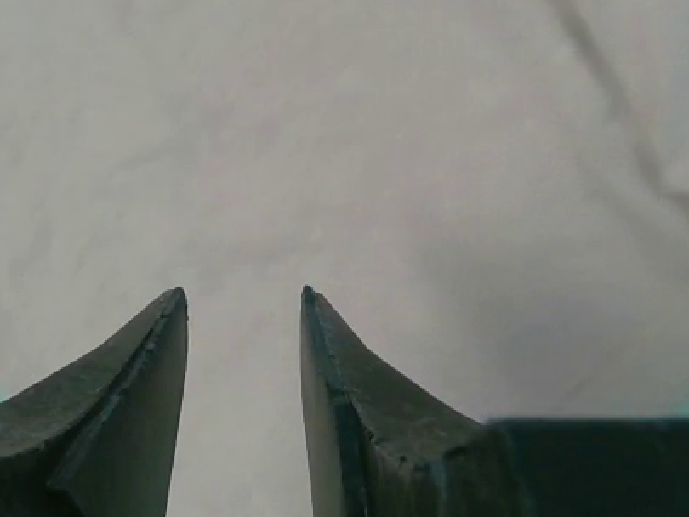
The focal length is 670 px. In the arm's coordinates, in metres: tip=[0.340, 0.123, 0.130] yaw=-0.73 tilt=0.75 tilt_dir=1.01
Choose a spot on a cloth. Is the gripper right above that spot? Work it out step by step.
Cloth: at (257, 58)
Spot straight below the gripper: (300, 231)
Error right in the picture ~ -0.016 m
Error up in the picture ~ 0.066 m
Picture right, in the arm's axes = (cos(yaw), sin(yaw)) = (cos(-0.73), sin(-0.73)) = (0.745, -0.667)
Picture up, in the arm's axes = (-sin(yaw), cos(yaw)) = (0.667, 0.745)
Move = error right * picture right + error up * picture up = -0.016 * (0.745, -0.667) + 0.066 * (0.667, 0.745) = (0.032, 0.060) m
Goal = tip + move = (0.340, 0.123) + (0.032, 0.060) = (0.372, 0.183) m
Length of the move = sqrt(0.032**2 + 0.060**2) = 0.068 m
Lined up (within 0.02 m)? 0.068 >= 0.02, so no
